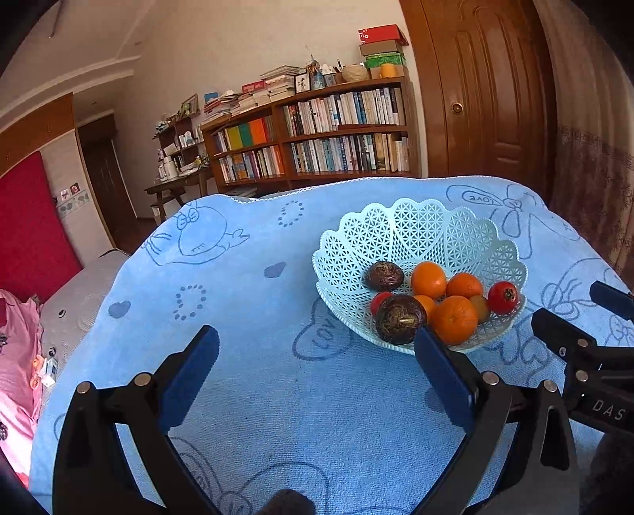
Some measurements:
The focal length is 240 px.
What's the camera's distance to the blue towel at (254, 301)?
28.2 centimetres
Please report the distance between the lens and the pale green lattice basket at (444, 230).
27.7 centimetres
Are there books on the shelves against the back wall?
Yes, the shelves hold rows of books.
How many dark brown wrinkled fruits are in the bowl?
There are two dark brown wrinkled fruits in it.
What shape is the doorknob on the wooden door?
The doorknob is round.
